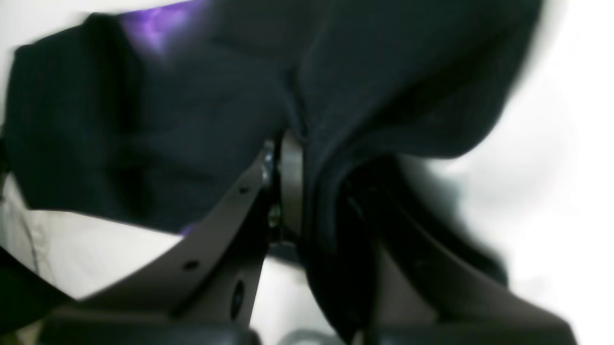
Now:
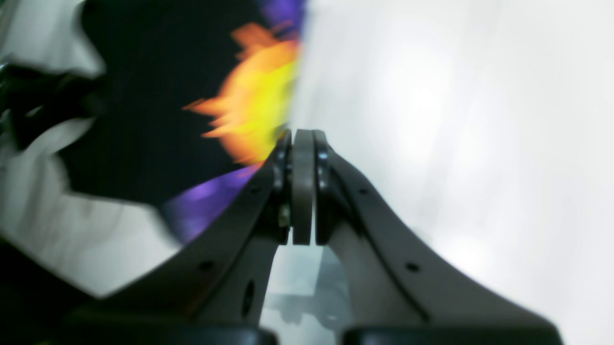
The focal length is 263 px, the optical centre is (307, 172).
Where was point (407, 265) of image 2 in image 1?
on the gripper
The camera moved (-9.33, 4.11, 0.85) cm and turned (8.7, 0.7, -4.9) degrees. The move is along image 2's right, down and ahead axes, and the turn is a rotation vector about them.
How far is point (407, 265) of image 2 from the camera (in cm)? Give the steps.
In image 1: it moves with the camera, so can't triangulate
Depth ≈ 5.8 cm
